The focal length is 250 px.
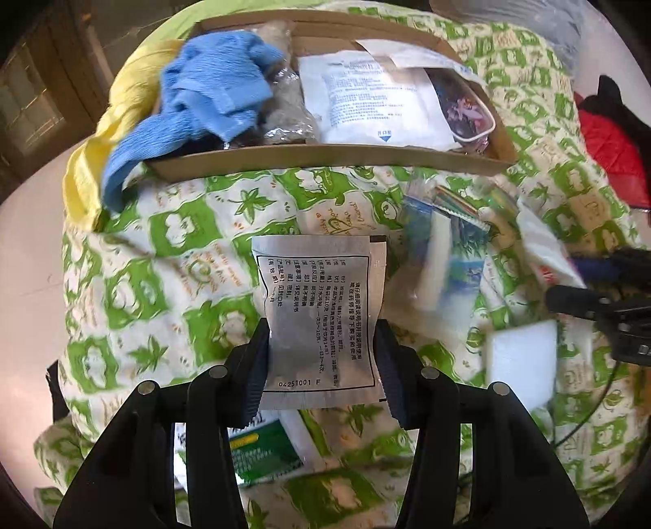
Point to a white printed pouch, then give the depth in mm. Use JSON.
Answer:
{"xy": [374, 94], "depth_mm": 162}

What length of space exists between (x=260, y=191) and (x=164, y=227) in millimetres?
69

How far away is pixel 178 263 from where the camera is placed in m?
0.132

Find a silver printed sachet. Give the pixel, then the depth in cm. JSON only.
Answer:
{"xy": [317, 285], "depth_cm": 11.7}

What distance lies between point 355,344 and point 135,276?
0.127m

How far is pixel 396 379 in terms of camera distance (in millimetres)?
77

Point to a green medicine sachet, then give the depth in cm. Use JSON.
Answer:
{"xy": [265, 448], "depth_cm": 10.7}

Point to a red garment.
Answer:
(610,151)

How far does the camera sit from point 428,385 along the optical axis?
0.068 meters

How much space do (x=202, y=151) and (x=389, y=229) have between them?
5.23 inches

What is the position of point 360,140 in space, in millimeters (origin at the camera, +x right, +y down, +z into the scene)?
(28, -90, 162)

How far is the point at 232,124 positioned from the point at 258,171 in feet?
0.163

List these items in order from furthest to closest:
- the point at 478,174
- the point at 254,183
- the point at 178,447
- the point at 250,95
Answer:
the point at 478,174 > the point at 254,183 > the point at 250,95 > the point at 178,447

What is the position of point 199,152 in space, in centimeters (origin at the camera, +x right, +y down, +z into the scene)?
(-7.6, -7.1, 13.1)

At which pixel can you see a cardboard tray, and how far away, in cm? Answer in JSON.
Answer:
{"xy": [326, 157], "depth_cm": 15.9}

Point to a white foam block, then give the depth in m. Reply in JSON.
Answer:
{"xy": [521, 358], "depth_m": 0.125}

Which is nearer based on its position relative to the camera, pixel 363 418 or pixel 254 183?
pixel 363 418

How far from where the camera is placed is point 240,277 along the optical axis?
0.455ft

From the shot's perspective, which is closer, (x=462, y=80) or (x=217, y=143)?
(x=217, y=143)

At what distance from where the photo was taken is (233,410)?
63 millimetres

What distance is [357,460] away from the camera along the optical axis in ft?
0.377

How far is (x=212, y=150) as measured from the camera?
0.437 feet

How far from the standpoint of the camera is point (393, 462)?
0.383ft
